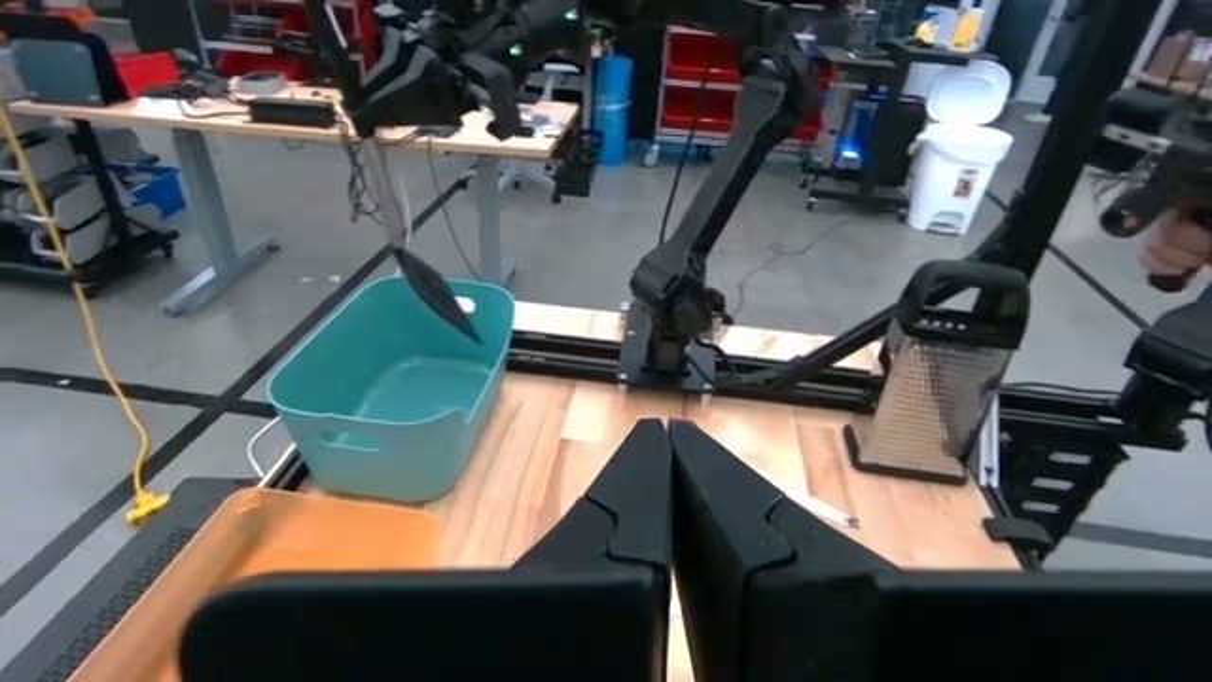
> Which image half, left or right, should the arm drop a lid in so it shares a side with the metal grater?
right
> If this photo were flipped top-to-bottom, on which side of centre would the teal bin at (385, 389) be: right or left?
left
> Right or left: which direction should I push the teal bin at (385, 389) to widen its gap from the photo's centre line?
left
